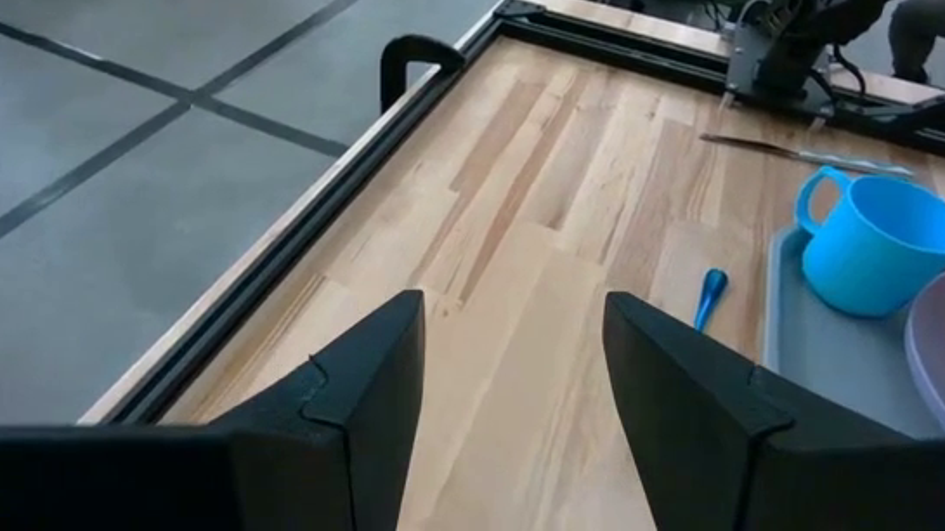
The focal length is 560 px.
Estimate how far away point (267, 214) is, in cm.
164.8
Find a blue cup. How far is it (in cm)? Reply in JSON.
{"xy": [890, 238], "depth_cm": 40.4}
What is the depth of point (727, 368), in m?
0.073
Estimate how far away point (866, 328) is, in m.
0.457
